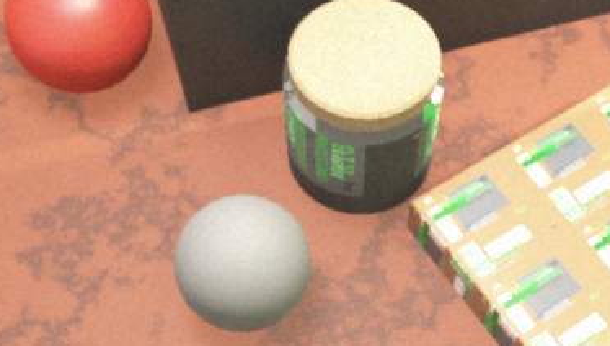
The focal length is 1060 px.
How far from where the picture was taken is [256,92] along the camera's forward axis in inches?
23.89

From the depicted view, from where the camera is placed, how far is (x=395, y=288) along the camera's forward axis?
548 millimetres

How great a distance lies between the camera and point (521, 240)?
20.76 inches

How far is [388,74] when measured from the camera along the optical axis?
0.50 meters

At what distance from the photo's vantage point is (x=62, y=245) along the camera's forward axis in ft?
1.85

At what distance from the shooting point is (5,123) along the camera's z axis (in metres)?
0.60

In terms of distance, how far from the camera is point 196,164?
589mm

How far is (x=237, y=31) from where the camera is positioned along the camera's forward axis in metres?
0.56
